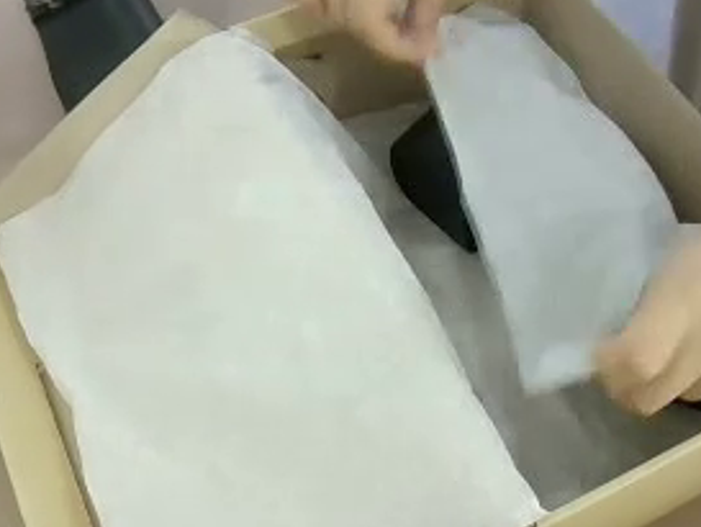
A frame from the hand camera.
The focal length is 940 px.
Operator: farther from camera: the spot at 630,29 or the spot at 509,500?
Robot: spot at 630,29
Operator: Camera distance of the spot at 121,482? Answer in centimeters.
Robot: 47.6
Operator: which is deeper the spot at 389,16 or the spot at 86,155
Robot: spot at 86,155
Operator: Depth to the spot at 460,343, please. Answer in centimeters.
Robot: 51.7
